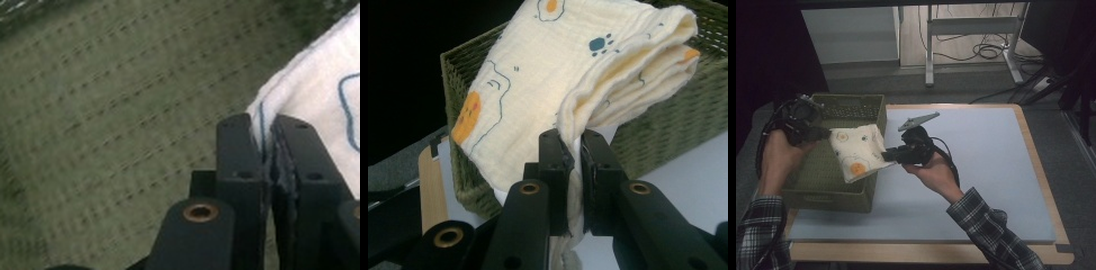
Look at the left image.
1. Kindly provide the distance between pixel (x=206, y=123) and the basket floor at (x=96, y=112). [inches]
3.4
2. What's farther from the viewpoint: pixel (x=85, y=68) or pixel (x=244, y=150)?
pixel (x=85, y=68)
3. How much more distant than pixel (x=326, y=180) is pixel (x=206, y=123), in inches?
9.4
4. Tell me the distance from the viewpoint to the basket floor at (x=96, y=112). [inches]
13.3
